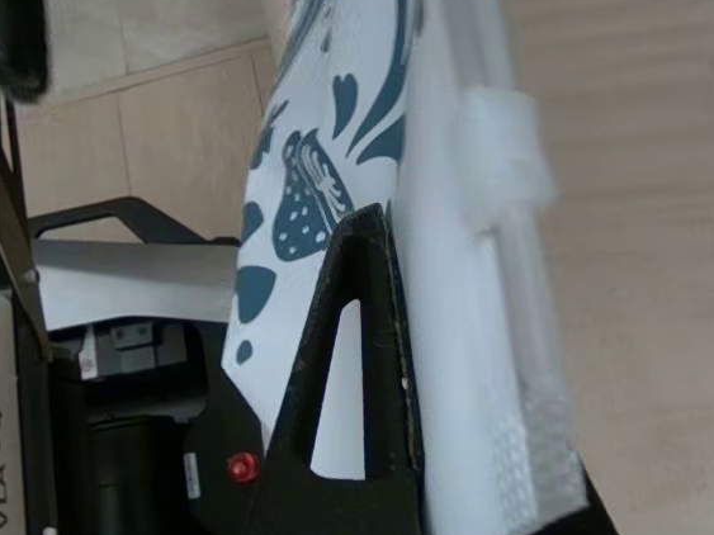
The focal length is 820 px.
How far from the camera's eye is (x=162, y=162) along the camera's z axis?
3.931 feet

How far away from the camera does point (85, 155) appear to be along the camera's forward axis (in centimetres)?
123.0

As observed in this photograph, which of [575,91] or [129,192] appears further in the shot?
[129,192]

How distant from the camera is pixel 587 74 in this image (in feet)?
0.840

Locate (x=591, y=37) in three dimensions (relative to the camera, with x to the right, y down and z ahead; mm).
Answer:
(74, -73, 259)

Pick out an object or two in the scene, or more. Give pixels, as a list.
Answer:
- bag (462, 334)

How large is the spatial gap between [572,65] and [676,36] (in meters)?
0.033

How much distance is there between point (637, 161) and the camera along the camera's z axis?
0.809ft

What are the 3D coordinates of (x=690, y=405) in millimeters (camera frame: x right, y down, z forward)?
(91, 38, 225)

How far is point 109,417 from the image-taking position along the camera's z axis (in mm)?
883

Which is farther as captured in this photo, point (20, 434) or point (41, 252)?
point (41, 252)

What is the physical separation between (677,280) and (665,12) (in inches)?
3.45

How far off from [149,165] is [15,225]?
740mm

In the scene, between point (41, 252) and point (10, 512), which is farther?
point (41, 252)

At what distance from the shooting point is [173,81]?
1.235 metres

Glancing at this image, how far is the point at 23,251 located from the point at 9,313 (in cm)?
4.9

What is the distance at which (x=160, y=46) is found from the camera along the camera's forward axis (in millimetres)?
1258

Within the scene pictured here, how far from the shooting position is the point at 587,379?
0.229m
